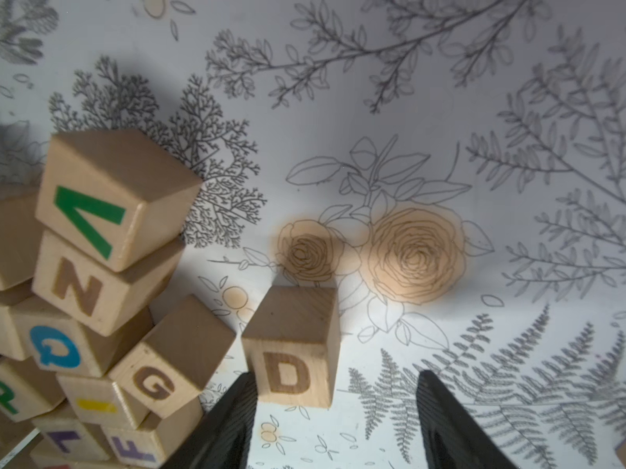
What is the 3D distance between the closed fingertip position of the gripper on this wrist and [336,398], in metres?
0.05

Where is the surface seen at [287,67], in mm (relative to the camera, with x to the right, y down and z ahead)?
(-8, -49, 84)

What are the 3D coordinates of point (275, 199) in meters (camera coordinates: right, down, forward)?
(-0.014, -0.012, 0.101)

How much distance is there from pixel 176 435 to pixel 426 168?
0.16 m

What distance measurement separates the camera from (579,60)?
0.220ft

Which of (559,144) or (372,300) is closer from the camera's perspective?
(559,144)

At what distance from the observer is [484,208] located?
8.6cm

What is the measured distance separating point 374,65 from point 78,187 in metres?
0.09

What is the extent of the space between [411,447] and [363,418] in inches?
1.24

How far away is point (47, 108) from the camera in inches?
4.17

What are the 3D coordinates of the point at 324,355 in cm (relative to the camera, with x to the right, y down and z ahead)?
(0.4, 3.8, 8.8)

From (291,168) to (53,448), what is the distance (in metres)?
0.18

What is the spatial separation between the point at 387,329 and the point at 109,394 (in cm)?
11.9

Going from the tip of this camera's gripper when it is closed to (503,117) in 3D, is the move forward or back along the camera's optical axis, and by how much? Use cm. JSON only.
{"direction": "back", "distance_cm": 1.9}

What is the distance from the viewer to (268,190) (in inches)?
3.94

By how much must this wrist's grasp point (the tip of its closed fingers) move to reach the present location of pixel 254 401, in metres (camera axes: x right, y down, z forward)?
(-0.029, 0.006, 0.003)

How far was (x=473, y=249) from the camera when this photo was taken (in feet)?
0.30

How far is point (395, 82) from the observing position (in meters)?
0.08

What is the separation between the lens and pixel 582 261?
0.280 feet

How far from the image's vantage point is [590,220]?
0.08m

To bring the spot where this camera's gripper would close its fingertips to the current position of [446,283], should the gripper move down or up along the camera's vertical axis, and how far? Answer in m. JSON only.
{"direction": "up", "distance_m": 0.033}

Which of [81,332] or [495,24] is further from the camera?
[81,332]

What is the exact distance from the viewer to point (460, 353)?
0.358ft

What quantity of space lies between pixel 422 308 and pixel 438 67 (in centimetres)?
8.1
